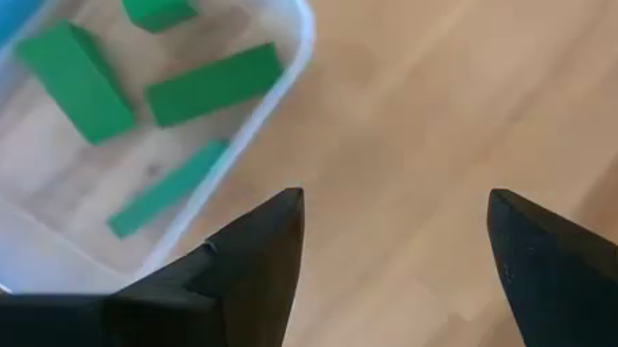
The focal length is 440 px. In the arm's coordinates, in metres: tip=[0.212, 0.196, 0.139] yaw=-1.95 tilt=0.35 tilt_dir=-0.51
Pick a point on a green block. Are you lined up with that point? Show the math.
Green block: at (59, 53)
Going straight down, the gripper lands at: (368, 166)
Offset right in the image ≈ -0.170 m
Offset up in the image ≈ 0.064 m
Image right, in the arm's axes = (cos(yaw), sin(yaw)) = (cos(-1.95), sin(-1.95)) = (-0.370, -0.929)
Image up, in the arm's axes = (-sin(yaw), cos(yaw)) = (0.929, -0.370)
Move = offset right × image right + offset up × image up = -0.170 × (-0.370, -0.929) + 0.064 × (0.929, -0.370) = (0.122, 0.134) m
Goal = tip + move = (0.212, 0.196) + (0.122, 0.134) = (0.334, 0.330) m
Length of the move = √(0.122² + 0.134²) = 0.181 m
Lined up (within 0.02 m)? 0.181 ≥ 0.02, so no
